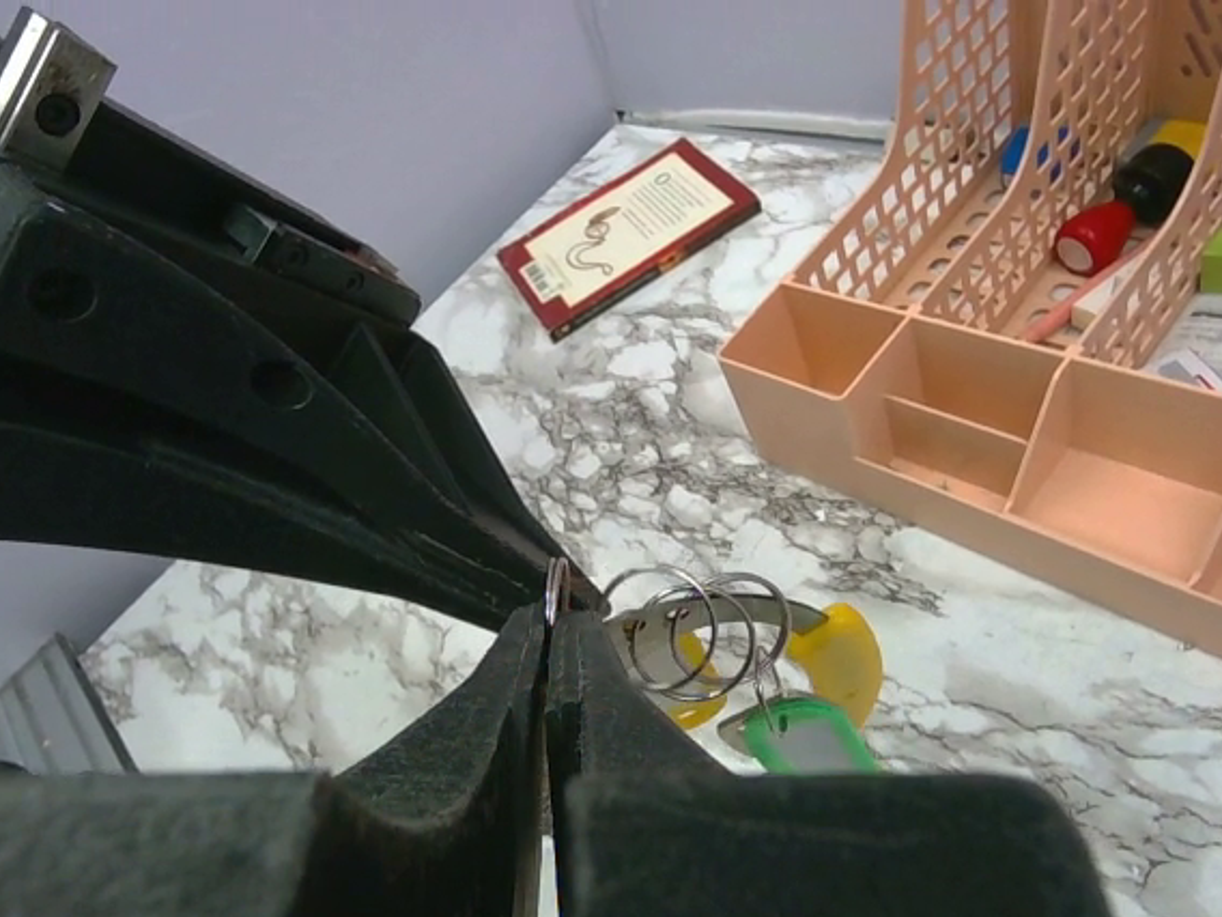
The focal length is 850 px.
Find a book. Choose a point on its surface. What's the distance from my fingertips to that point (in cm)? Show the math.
Where the fingertips would meet: at (554, 624), depth ≈ 14.9 cm
Book: at (624, 235), depth ≈ 70.1 cm
Forward = object depth - fingertip depth = 70.1 - 14.9 = 55.2 cm
Right of the fingertips ≈ 3.3 cm
Down from the fingertips ≈ -25.4 cm
Total distance = sqrt(forward^2 + right^2 + down^2) = sqrt(55.2^2 + 3.3^2 + (-25.4)^2) = 60.9 cm
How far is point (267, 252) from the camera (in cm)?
15.4
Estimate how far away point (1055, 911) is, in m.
0.031
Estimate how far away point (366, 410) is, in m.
0.175
